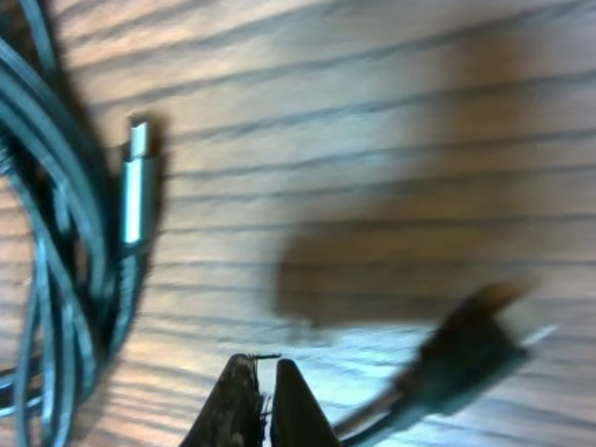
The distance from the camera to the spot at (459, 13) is 0.08m.
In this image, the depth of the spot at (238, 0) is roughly 0.09m.
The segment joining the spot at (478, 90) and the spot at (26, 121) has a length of 0.09m.
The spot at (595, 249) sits 0.09m from the camera.
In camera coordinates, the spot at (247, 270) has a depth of 0.11m.
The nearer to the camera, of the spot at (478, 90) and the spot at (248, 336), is the spot at (478, 90).
